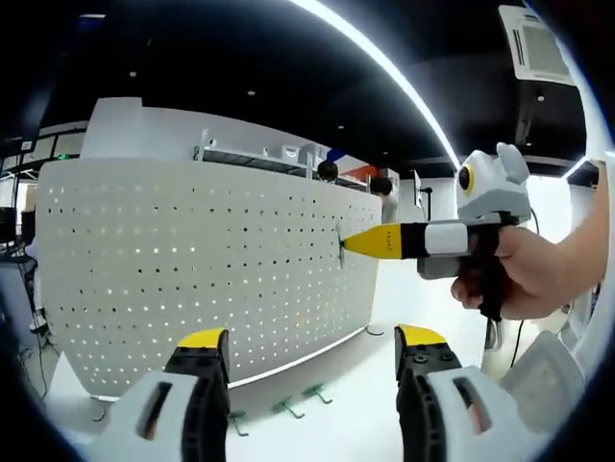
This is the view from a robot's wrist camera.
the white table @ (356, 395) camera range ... 27.3 cm
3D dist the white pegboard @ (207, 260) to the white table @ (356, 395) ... 33.5 cm
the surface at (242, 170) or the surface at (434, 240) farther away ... the surface at (242, 170)
